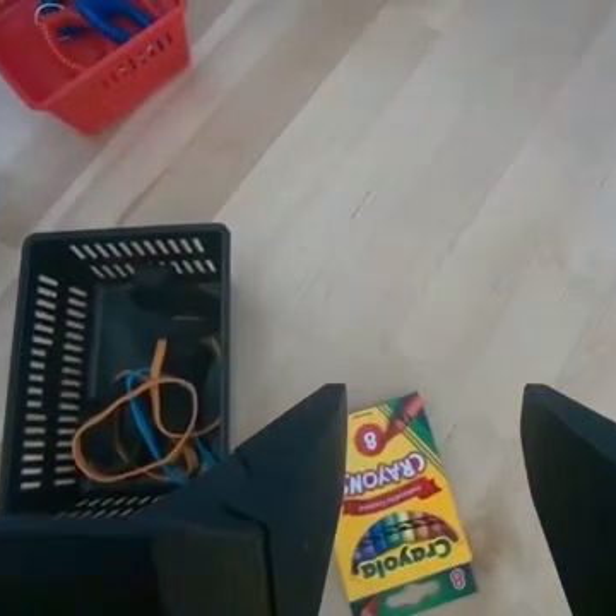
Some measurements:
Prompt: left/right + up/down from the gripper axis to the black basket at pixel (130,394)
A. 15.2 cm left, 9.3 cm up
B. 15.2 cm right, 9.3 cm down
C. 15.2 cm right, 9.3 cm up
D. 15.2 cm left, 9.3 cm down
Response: D. 15.2 cm left, 9.3 cm down

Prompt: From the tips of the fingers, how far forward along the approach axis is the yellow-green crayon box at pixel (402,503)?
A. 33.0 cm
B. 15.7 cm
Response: B. 15.7 cm

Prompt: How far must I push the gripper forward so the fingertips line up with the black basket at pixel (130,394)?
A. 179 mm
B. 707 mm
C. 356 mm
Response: A. 179 mm

